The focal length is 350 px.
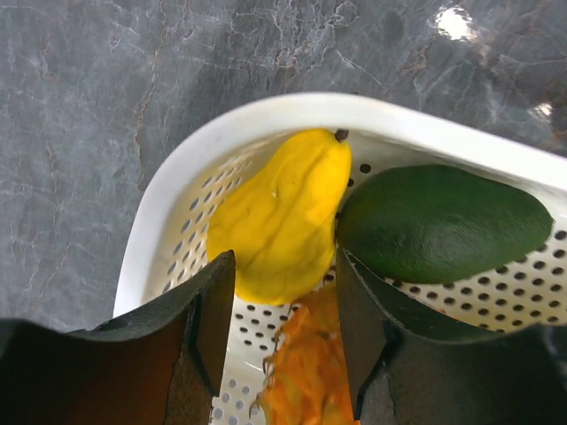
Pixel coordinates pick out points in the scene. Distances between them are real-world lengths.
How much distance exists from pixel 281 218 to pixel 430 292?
0.432ft

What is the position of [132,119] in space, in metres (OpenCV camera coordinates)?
(-0.091, -0.055, 0.201)

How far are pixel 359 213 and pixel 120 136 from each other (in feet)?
0.486

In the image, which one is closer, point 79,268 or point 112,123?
point 112,123

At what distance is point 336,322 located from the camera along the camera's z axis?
0.501 ft

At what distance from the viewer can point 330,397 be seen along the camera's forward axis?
0.140m

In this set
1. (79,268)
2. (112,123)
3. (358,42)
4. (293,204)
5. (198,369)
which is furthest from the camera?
(79,268)

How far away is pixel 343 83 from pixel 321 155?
0.060 meters

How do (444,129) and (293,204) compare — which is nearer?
(444,129)

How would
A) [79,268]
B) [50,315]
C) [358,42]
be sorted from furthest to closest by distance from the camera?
[50,315] → [79,268] → [358,42]

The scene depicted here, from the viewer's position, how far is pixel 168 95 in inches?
7.61

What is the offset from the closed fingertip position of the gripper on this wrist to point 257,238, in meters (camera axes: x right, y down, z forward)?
(-0.012, -0.008, 0.005)

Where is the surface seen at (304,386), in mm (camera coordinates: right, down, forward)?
(7, 74, 149)

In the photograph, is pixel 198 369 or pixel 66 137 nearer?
pixel 198 369

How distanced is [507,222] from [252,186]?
4.48 inches

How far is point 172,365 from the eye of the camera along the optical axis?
6.8cm

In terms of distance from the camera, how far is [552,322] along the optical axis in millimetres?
225

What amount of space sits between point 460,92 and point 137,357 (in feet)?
0.615

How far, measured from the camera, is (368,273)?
0.115m

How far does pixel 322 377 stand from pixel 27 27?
23.3 centimetres

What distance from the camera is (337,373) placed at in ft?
0.466

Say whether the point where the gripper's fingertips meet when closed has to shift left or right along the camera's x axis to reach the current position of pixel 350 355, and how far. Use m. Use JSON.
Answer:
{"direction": "right", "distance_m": 0.022}

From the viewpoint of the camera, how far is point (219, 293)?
0.367 ft

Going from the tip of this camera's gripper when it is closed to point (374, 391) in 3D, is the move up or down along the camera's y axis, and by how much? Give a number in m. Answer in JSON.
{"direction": "down", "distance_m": 0.024}

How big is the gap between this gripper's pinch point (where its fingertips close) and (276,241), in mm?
8

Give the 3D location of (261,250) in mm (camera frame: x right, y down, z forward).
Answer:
(-12, 16, 154)

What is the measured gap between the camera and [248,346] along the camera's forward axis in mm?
256
